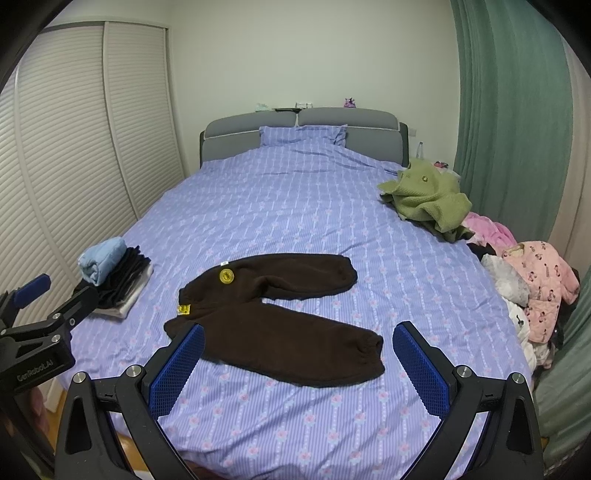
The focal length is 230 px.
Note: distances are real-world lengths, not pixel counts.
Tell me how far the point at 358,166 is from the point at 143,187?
5.831 ft

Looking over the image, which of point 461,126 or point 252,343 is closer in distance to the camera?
point 252,343

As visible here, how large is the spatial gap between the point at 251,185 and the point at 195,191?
1.251ft

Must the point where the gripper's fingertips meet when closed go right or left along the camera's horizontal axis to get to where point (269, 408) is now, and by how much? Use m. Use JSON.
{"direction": "left", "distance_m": 0.061}

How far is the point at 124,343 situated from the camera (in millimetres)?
478

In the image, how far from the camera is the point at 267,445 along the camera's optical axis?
1.036 ft

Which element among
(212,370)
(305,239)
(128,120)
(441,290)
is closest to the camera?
(212,370)

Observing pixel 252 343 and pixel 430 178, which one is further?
pixel 430 178

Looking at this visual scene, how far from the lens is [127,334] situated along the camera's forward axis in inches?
19.75

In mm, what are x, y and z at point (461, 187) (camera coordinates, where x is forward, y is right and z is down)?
(1567, 1406, -576)

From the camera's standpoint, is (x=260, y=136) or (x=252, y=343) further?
(x=260, y=136)

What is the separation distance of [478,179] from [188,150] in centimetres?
271.1

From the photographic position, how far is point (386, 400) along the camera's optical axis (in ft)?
1.221

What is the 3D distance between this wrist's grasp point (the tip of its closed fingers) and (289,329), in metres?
0.397

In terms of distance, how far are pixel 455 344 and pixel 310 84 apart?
2.055 m

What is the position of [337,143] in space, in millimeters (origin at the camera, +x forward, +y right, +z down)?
(1522, 278, -803)

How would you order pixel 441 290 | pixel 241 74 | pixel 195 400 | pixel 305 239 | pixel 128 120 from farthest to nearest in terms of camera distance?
pixel 241 74 → pixel 128 120 → pixel 305 239 → pixel 441 290 → pixel 195 400

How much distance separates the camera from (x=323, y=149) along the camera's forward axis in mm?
1419

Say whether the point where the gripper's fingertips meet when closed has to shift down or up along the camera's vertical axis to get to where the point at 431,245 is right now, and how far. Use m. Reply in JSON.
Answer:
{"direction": "up", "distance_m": 0.067}

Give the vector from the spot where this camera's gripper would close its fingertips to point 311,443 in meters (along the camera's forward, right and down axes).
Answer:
(0.190, 0.021, 0.317)

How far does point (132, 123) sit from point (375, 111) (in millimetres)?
2026

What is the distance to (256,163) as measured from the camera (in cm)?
141.8

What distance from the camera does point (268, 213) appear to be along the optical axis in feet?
3.109

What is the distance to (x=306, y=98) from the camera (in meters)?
1.670

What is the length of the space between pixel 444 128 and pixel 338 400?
221.5 cm

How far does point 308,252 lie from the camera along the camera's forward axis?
0.742m

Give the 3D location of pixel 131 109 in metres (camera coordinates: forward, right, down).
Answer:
(1.228, -1.394, -1.198)
